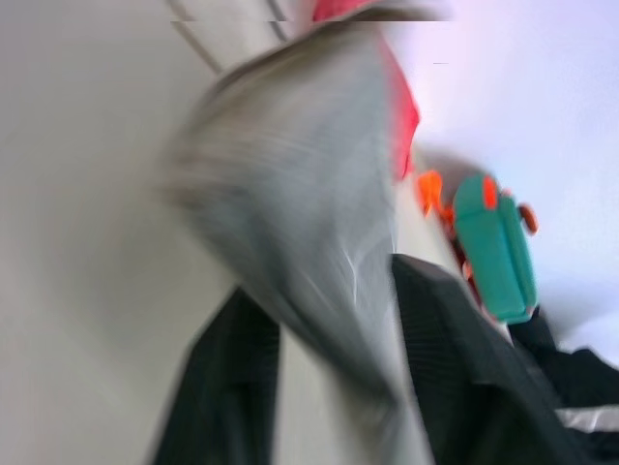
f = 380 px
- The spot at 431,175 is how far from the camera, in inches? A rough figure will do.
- 22in
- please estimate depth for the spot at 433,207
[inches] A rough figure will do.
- 22in
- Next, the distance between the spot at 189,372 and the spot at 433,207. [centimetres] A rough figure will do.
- 53cm
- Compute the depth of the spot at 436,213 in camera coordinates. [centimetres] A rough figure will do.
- 56cm
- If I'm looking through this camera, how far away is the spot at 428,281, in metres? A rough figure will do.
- 0.07m
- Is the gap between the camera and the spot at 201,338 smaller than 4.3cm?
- no
